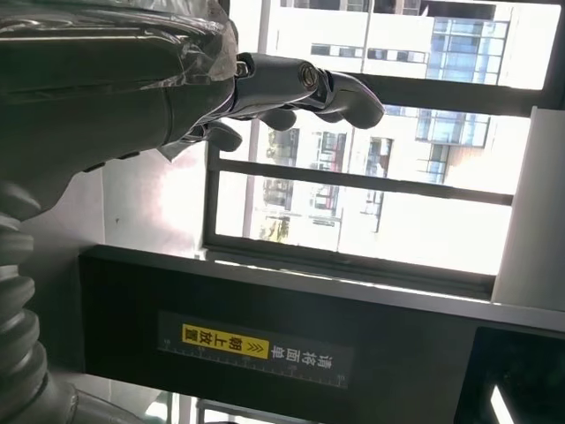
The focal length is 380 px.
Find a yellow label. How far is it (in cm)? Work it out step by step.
Pixel: (206, 337)
Endpoints: (182, 333), (268, 350)
Span in the image = √((268 − 182)² + (350 − 333)²) = 88 px
True span ≈ 8.3 cm
Depth = focal length × true span ÷ span in the image = 380 × 8.3 ÷ 88 = 35.8 cm
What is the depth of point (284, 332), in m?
0.336
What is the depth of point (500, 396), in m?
0.313
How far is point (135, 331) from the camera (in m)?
0.364
